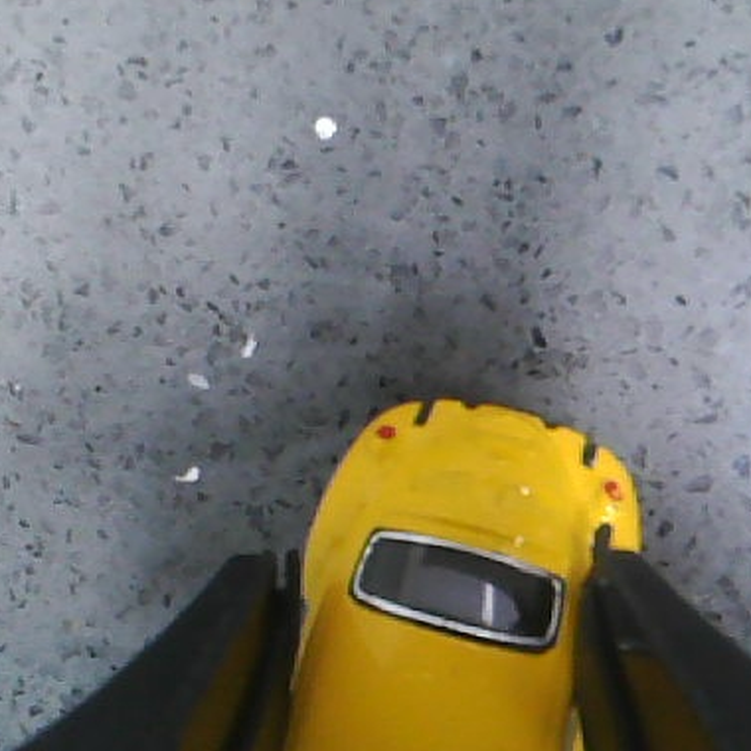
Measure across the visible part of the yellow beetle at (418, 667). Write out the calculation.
Physical size ≈ 3.4 cm
Edges: (303, 644), (572, 699)
Apparent size = √((572 − 303)² + (699 − 644)²) = 275 px
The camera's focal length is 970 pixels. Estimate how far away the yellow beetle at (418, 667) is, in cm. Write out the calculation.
Distance = focal length × physical size ÷ apparent size = 970 × 3.4 ÷ 275 = 12.0 cm
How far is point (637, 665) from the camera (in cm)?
9.7
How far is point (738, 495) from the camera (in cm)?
14.6
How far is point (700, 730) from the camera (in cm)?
7.9
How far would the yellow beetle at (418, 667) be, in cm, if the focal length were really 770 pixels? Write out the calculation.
Distance = focal length × physical size ÷ apparent size = 770 × 3.4 ÷ 275 = 9.5 cm
